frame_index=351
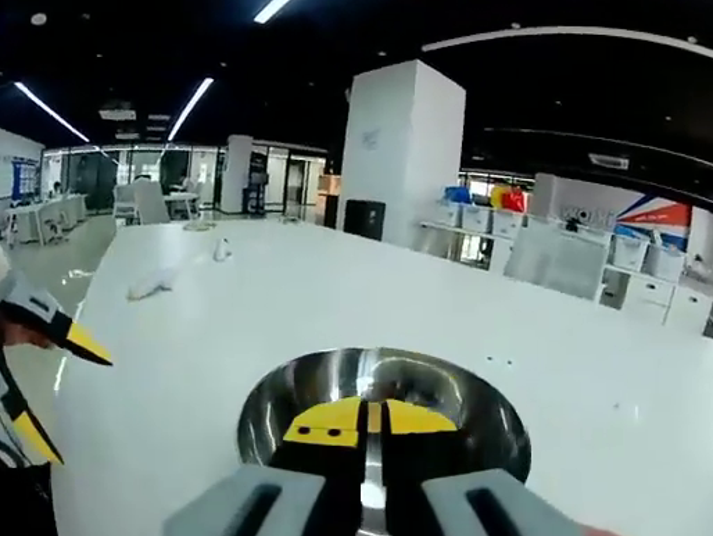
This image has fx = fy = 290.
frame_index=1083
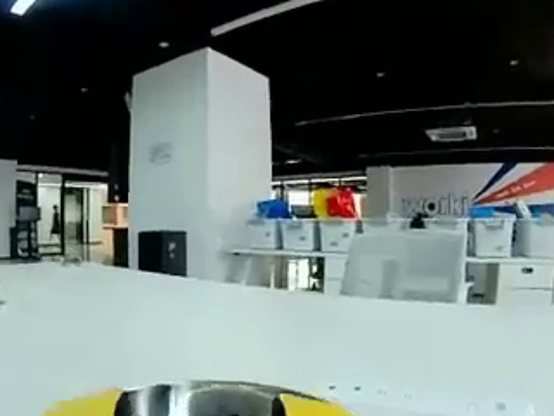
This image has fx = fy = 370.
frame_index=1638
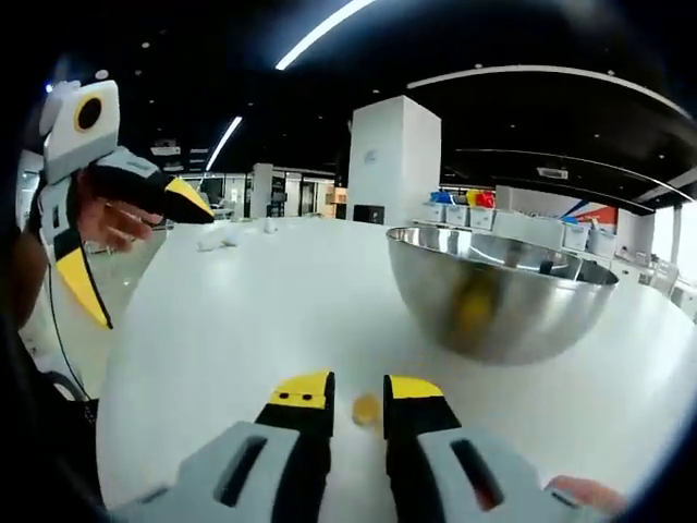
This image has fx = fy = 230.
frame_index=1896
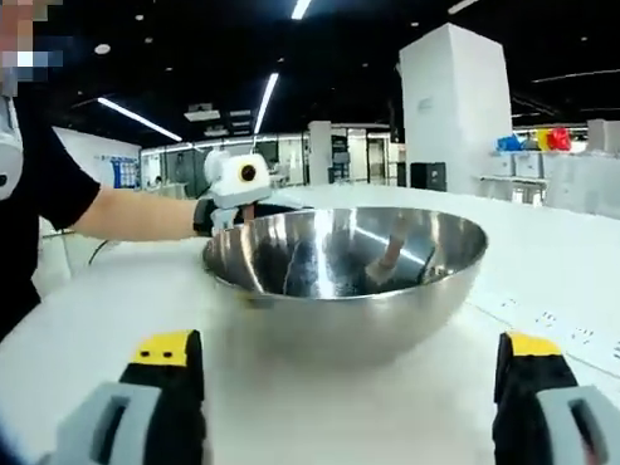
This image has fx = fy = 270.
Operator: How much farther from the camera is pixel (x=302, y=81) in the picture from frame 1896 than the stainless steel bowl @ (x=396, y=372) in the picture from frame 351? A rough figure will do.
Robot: 414 cm
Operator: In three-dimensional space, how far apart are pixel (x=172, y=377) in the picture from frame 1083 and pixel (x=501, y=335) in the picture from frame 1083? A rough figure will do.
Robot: roughly 63 cm
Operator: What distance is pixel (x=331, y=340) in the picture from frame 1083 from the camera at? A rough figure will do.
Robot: roughly 66 cm
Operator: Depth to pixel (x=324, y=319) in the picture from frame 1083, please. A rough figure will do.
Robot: roughly 81 cm
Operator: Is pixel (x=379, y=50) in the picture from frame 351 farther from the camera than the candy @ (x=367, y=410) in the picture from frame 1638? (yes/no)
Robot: yes
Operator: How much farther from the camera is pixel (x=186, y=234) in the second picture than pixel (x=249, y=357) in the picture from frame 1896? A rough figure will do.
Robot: 283 cm
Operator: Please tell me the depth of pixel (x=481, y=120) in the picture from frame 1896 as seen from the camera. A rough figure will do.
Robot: roughly 229 cm
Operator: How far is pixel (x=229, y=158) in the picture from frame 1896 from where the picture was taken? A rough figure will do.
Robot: roughly 32 cm
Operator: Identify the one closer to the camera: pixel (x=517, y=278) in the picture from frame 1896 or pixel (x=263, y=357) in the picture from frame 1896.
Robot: pixel (x=263, y=357) in the picture from frame 1896
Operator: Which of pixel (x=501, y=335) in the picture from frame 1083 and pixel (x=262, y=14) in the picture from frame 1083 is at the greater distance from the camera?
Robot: pixel (x=262, y=14) in the picture from frame 1083
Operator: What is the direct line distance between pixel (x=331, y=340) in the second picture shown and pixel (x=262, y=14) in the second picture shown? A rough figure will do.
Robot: roughly 284 cm
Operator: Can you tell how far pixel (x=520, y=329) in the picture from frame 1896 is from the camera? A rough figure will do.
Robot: roughly 16 cm
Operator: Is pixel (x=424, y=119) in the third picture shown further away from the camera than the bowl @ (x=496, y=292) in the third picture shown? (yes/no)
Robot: yes
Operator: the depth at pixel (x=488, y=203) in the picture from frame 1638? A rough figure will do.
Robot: roughly 205 cm
